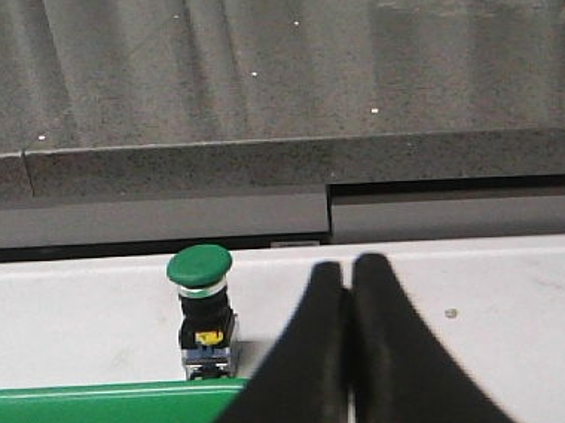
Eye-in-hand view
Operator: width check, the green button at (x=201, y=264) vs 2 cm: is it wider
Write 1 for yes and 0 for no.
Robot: 1
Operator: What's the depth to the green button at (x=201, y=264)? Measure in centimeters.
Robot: 42.9 cm.
